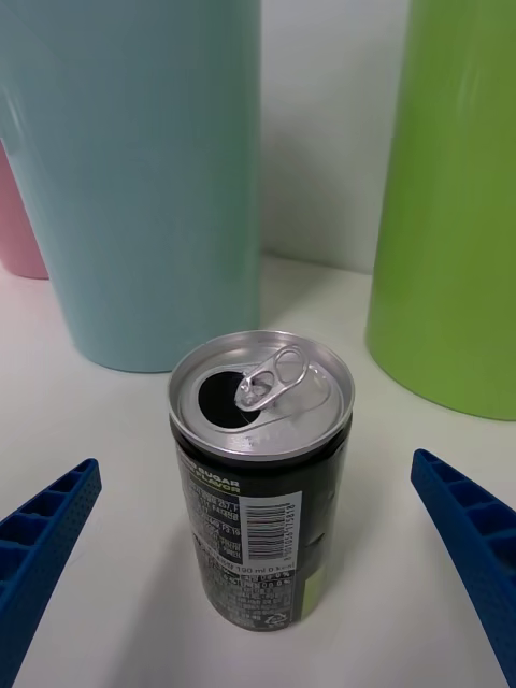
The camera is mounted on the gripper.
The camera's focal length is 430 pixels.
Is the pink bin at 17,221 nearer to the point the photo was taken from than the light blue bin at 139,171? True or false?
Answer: false
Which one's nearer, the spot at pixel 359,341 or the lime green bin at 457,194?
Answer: the lime green bin at 457,194
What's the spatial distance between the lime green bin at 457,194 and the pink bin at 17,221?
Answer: 13.7 in
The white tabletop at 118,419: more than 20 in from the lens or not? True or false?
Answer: false
